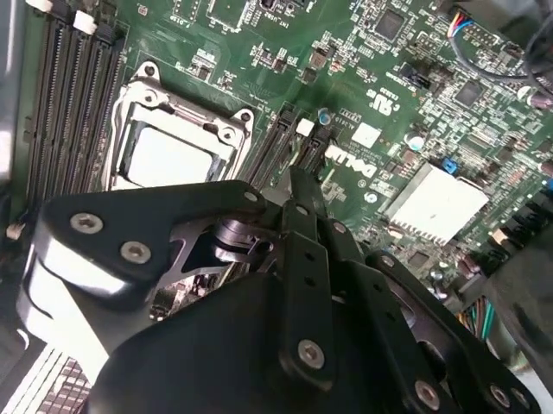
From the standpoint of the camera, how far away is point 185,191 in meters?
0.103

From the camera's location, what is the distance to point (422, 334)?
104 mm

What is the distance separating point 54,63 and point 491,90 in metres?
0.234

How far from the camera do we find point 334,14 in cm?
16.6

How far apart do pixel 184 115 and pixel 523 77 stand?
0.180 meters

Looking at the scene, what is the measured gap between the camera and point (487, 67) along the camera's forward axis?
0.177 meters

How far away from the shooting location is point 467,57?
0.572 feet

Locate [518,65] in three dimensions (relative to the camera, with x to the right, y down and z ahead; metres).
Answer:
(0.126, -0.072, 0.176)

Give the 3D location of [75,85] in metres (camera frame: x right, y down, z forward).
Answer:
(-0.109, -0.065, 0.185)

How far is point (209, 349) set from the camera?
65 mm

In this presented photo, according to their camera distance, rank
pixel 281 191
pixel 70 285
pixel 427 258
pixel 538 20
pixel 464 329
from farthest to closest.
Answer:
pixel 427 258, pixel 538 20, pixel 281 191, pixel 464 329, pixel 70 285

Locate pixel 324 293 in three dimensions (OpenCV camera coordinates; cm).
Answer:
(1.2, 2.2, 8.4)

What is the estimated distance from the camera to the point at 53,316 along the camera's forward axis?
7.7cm

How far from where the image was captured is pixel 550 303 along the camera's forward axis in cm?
18.2

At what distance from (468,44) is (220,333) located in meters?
0.184

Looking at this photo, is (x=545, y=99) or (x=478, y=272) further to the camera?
(x=478, y=272)

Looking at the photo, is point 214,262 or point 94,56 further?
point 94,56

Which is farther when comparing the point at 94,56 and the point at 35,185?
the point at 35,185

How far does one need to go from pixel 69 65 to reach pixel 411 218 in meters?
0.215

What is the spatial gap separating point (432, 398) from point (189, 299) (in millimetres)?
233

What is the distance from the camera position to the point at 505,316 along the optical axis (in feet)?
0.664

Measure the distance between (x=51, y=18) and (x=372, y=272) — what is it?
18.3cm

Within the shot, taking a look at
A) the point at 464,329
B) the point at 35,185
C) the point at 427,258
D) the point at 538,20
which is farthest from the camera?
the point at 427,258
